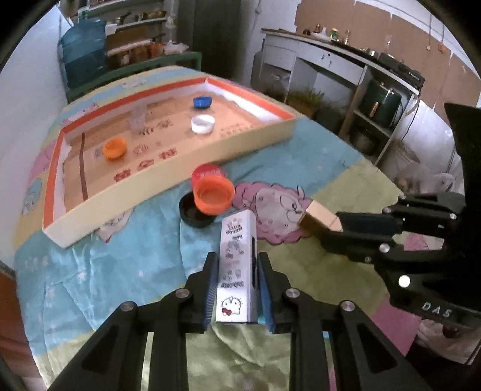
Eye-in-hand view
(1) Quick one: depth of the black lid near 191,215?
Solution: ~136 millimetres
(2) Is the width of the small orange cap near 214,192 above 70 millimetres?
Solution: nope
(3) Can you estimate how far the black lid near 191,215 is from the small orange cap near 214,192?
Solution: ~25 millimetres
(4) Where along the depth axis is the small orange cap near 214,192, counting from the camera?
Solution: ~141 millimetres
